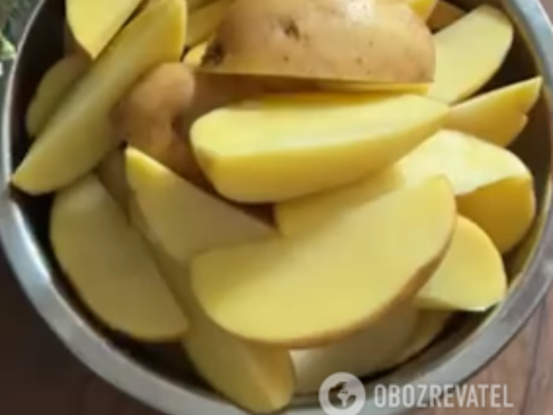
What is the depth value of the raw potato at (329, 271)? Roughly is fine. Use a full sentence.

The camera is separated from the raw potato at (329, 271) by 0.74 meters.

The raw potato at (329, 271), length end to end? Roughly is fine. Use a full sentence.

In real life, the raw potato at (329, 271) is about 0.09 meters long.

